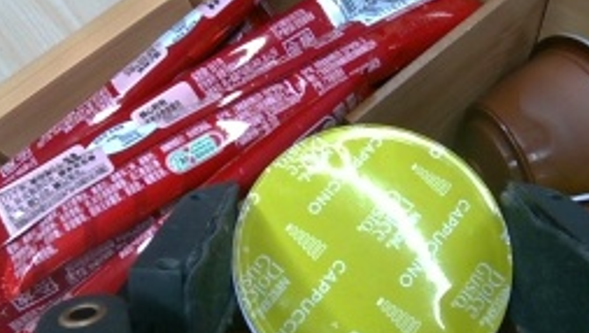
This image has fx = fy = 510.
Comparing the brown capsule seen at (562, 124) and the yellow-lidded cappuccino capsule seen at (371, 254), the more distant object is the brown capsule.
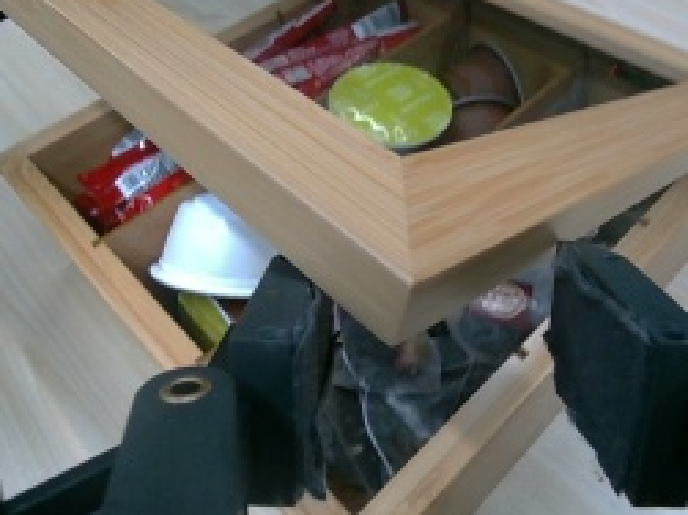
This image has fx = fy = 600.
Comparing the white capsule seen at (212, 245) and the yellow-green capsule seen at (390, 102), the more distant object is the yellow-green capsule.
